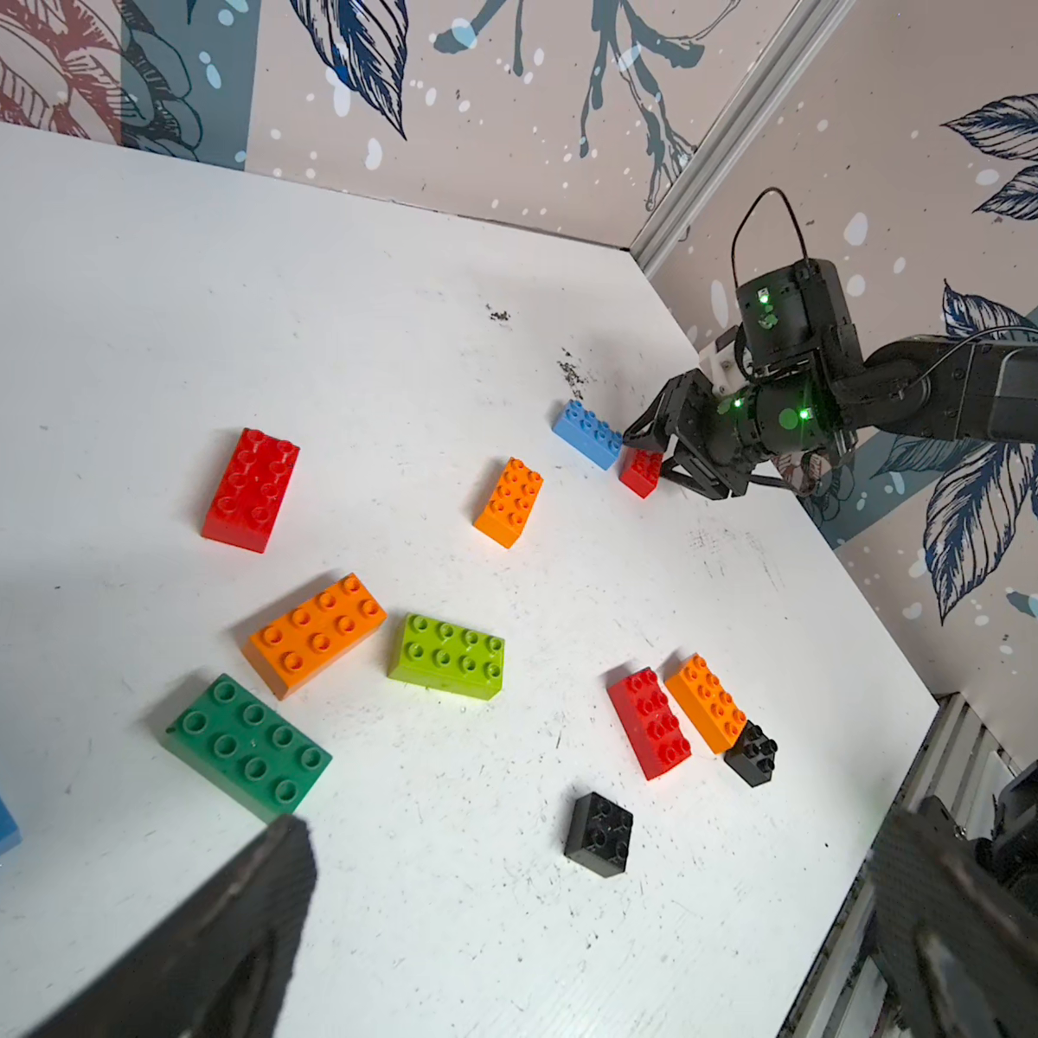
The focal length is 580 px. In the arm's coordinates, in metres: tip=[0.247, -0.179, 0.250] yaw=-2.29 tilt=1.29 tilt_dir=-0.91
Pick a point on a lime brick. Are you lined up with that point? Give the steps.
Lime brick: pixel (451, 655)
Spot straight below the gripper: (276, 994)
Offset right in the picture ~ 0.040 m
Offset up in the picture ~ 0.148 m
Picture right, in the arm's axes = (cos(yaw), sin(yaw)) = (cos(-2.29), sin(-2.29)) = (-0.659, -0.752)
Picture up, in the arm's axes = (-sin(yaw), cos(yaw)) = (0.752, -0.659)
Move = offset right * picture right + offset up * picture up = 0.040 * (-0.659, -0.752) + 0.148 * (0.752, -0.659) = (0.085, -0.128) m
Goal = tip + move = (0.247, -0.179) + (0.085, -0.128) = (0.332, -0.307) m
Length of the move = sqrt(0.085**2 + (-0.128)**2) = 0.154 m
Lined up (within 0.02 m)? 0.154 >= 0.02, so no
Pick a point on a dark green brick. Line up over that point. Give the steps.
Dark green brick: pixel (247, 746)
Spot straight below the gripper: (276, 994)
Offset right in the picture ~ -0.045 m
Offset up in the picture ~ 0.079 m
Picture right, in the arm's axes = (cos(yaw), sin(yaw)) = (cos(-2.29), sin(-2.29)) = (-0.659, -0.752)
Picture up, in the arm's axes = (-sin(yaw), cos(yaw)) = (0.752, -0.659)
Move = offset right * picture right + offset up * picture up = -0.045 * (-0.659, -0.752) + 0.079 * (0.752, -0.659) = (0.089, -0.018) m
Goal = tip + move = (0.247, -0.179) + (0.089, -0.018) = (0.336, -0.197) m
Length of the move = sqrt(0.089**2 + (-0.018)**2) = 0.091 m
Lined up before moving (within 0.02 m)? 0.091 >= 0.02, so no
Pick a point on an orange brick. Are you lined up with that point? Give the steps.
Orange brick: pixel (317, 629)
Spot straight below the gripper: (276, 994)
Offset right in the picture ~ -0.033 m (measured in the arm's xy plane; from this camera angle, the point appears right of the landing spot)
Offset up in the picture ~ 0.138 m
Picture right, in the arm's axes = (cos(yaw), sin(yaw)) = (cos(-2.29), sin(-2.29)) = (-0.659, -0.752)
Picture up, in the arm's axes = (-sin(yaw), cos(yaw)) = (0.752, -0.659)
Move = offset right * picture right + offset up * picture up = -0.033 * (-0.659, -0.752) + 0.138 * (0.752, -0.659) = (0.126, -0.066) m
Goal = tip + move = (0.247, -0.179) + (0.126, -0.066) = (0.373, -0.245) m
Length of the move = sqrt(0.126**2 + (-0.066)**2) = 0.142 m
Lined up (within 0.02 m)? 0.142 >= 0.02, so no
